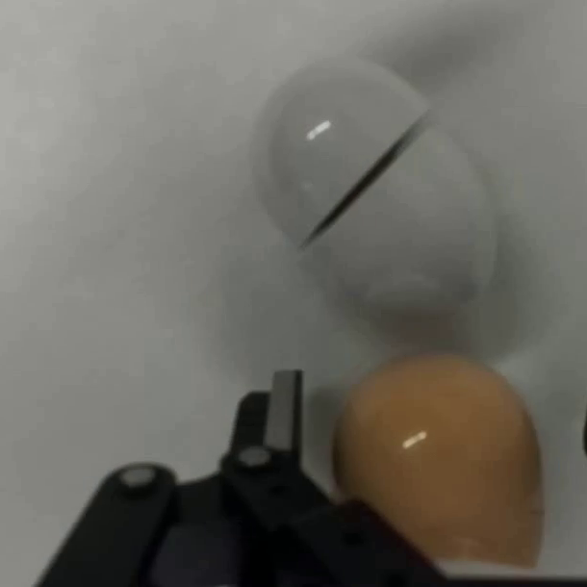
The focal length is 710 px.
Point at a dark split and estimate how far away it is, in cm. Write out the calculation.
Position in the image: (362, 187)
Edges: (301, 247), (424, 120)
Span in the image = sqrt((424 - 301)^2 + (247 - 120)^2) = 177 px
Actual span ≈ 3.4 cm
Distance = focal length * actual span / span in the image = 710 * 3.4 / 177 = 13.6 cm
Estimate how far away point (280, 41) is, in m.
0.165
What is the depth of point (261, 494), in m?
0.112
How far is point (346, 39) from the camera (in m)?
0.165
